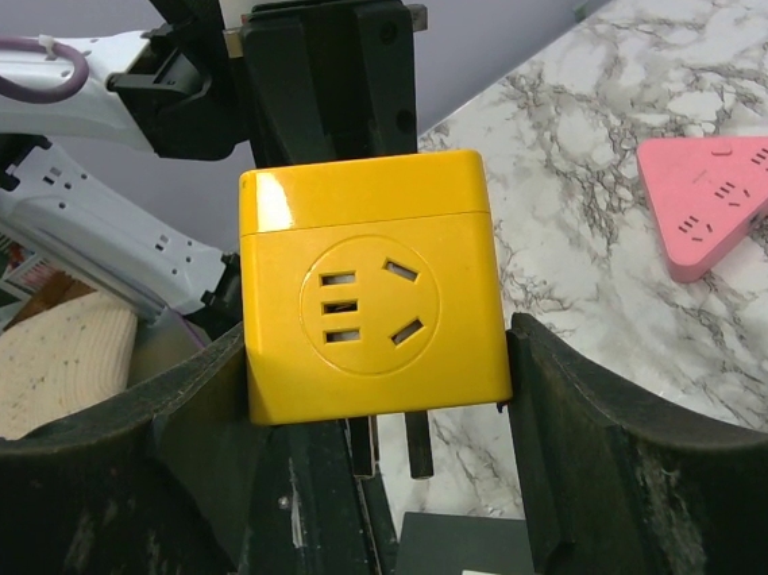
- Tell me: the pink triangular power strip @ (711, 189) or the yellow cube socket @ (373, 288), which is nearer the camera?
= yellow cube socket
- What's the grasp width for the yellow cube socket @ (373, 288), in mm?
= 57
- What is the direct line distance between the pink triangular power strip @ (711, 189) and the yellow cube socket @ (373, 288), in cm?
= 41.3
